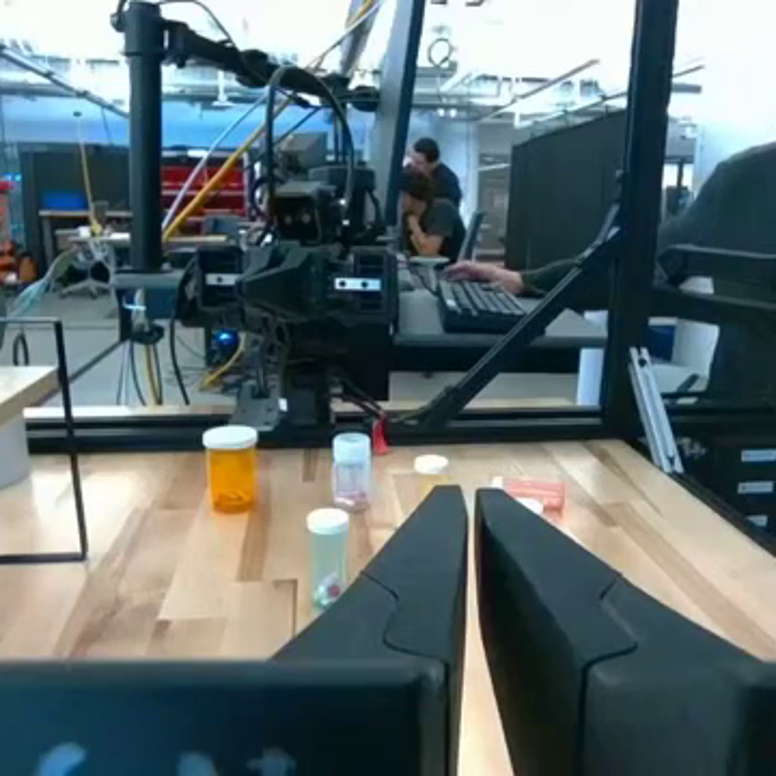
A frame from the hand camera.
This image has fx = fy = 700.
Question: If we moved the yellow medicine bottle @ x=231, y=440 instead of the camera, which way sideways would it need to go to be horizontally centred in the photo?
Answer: right

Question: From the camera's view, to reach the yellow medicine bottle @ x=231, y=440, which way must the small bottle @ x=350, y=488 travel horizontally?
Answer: left

